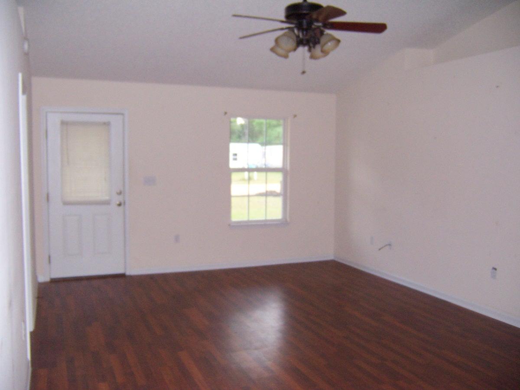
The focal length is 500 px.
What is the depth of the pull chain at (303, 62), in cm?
392.0
